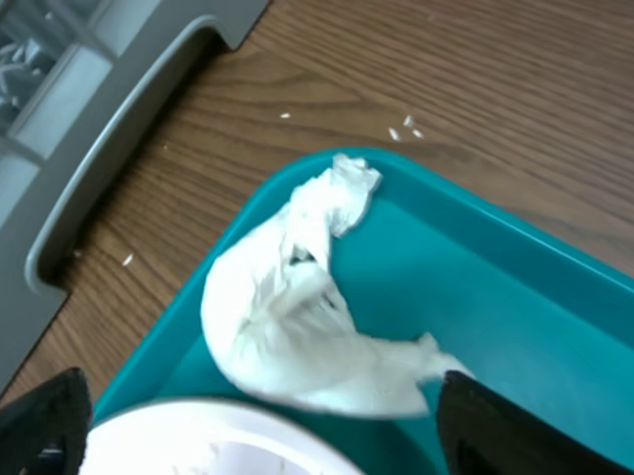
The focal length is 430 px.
- If this picture were projected onto a translucent screen, which side would the teal tray near <565, 335> be on for someone watching from behind it: left or right?
- left
- If the centre marker had to be moved to sit on the teal tray near <565, 335>, should the marker go right or left?
- right
